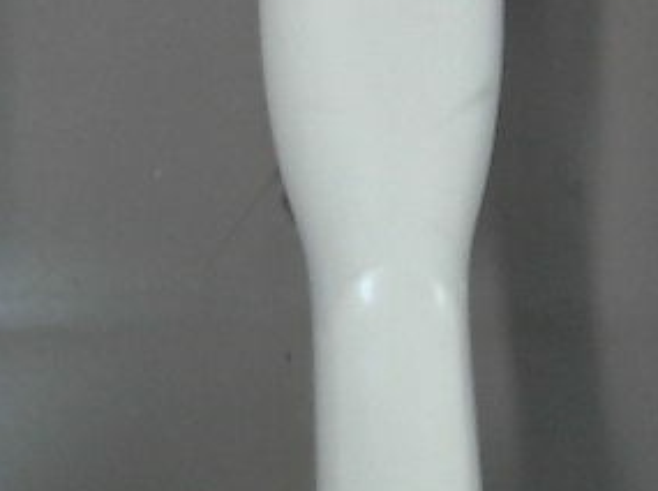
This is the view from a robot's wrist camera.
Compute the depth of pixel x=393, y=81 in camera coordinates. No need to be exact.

15 centimeters.

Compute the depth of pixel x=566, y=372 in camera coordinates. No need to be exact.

29 centimeters.

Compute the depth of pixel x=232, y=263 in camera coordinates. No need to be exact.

29 centimeters.

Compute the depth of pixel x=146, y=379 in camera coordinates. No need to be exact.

28 centimeters.

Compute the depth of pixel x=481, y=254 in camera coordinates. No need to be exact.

29 centimeters.

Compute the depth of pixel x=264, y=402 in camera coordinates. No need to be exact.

28 centimeters.

